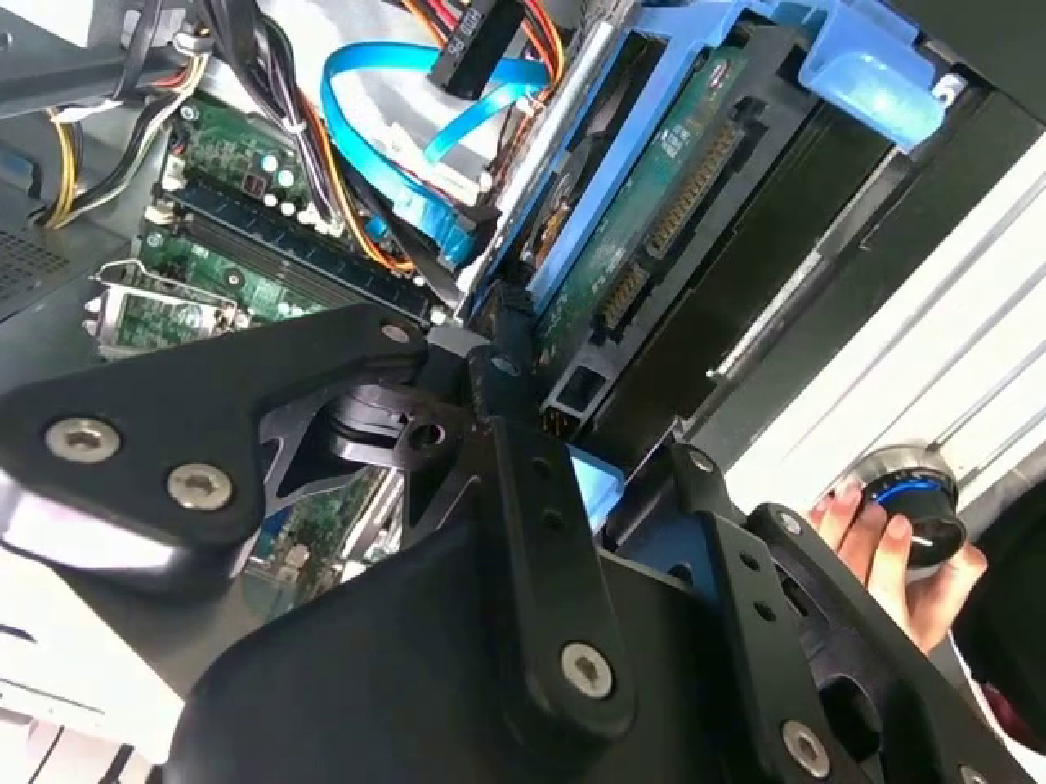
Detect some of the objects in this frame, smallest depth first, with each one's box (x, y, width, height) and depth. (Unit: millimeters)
1. black cable connector: [428, 0, 97, 100]; 142 mm
2. green motherboard: [172, 98, 139, 111]; 320 mm
3. black RAM slot: [167, 180, 273, 142]; 324 mm
4. black RAM slot: [177, 212, 186, 97]; 325 mm
5. green motherboard: [100, 227, 225, 129]; 351 mm
6. green motherboard: [248, 467, 139, 137]; 434 mm

